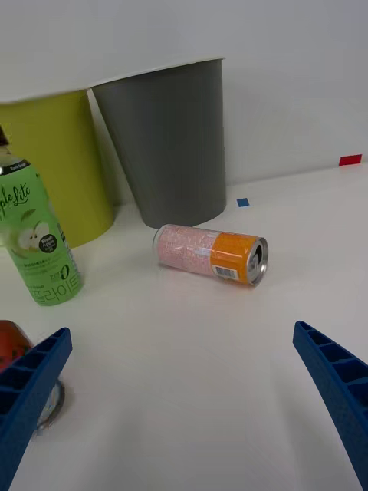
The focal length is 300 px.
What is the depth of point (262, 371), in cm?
23.9
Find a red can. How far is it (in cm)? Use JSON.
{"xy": [14, 342], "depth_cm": 26.2}
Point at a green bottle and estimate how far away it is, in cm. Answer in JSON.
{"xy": [39, 242], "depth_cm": 33.2}
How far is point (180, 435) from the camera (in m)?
0.207
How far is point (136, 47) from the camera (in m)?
0.492
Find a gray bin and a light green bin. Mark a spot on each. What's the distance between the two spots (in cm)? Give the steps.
Gray bin: pixel (166, 145), depth ≈ 42.0 cm
Light green bin: pixel (54, 168), depth ≈ 43.8 cm
Difference in the image plane ≈ 16.7 cm
Depth difference = 43.8 - 42.0 = 1.8 cm
Distance = sqrt(difference in the image plane^2 + depth difference^2) = sqrt(16.7^2 + 1.8^2) = 16.8 cm
